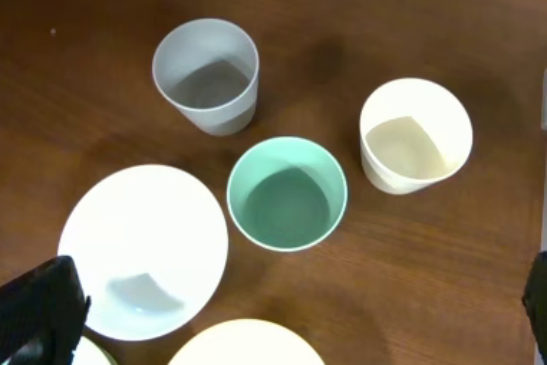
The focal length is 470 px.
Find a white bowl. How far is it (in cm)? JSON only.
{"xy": [144, 240], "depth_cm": 37.5}
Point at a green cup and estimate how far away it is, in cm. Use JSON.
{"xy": [287, 180], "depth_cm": 38.1}
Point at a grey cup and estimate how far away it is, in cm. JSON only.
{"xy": [204, 61], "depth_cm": 39.3}
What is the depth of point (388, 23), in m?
0.459
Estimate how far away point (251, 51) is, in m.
0.352
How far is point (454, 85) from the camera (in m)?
0.432
